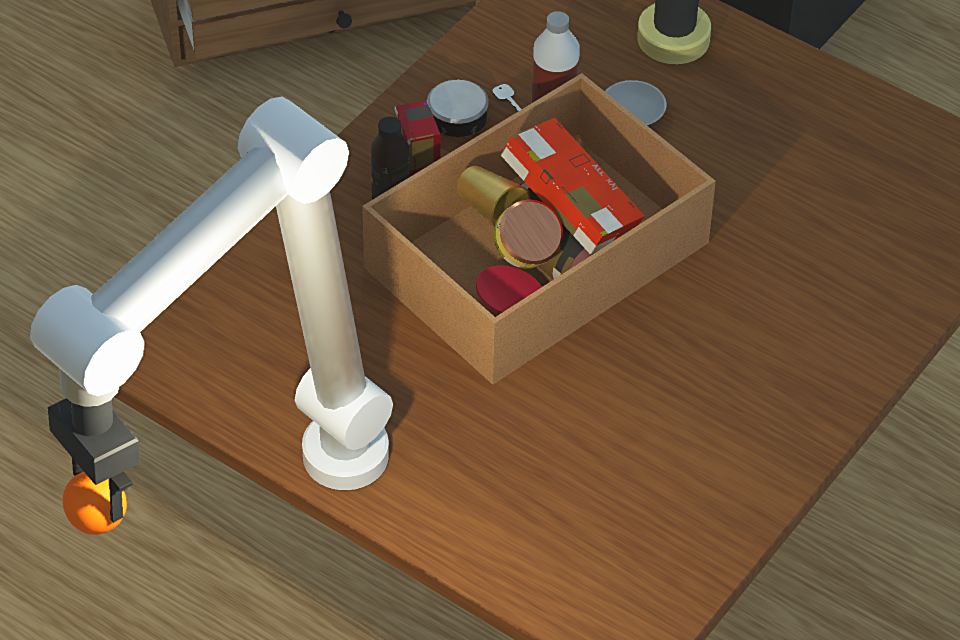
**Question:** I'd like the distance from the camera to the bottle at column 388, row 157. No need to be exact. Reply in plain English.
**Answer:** Approximately 3.7 m.

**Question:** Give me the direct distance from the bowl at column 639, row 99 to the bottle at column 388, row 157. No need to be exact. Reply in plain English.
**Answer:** Approximately 0.4 m.

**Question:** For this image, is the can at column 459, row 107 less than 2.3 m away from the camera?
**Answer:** No.

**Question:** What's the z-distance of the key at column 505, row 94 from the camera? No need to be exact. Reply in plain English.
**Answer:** 4.0 m, roughly.

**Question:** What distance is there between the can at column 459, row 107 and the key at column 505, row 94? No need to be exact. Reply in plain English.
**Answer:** Best guess: 0.1 m.

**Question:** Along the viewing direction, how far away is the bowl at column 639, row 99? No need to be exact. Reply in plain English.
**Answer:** Estimated at 4.0 m.

